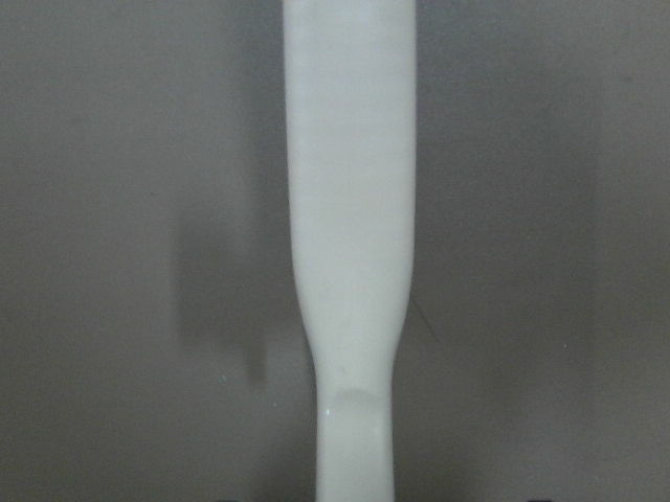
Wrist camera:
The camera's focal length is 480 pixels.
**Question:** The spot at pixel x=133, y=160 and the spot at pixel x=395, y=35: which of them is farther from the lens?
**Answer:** spot at pixel x=133, y=160

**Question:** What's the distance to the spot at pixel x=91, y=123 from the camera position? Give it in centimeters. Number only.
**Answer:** 20.9

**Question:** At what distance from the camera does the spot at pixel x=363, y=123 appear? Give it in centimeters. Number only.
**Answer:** 15.1

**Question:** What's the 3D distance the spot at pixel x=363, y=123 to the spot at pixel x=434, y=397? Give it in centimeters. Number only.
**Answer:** 12.6

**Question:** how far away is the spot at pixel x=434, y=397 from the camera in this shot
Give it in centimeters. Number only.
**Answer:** 21.3

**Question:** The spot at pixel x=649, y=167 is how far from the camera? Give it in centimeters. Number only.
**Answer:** 19.7

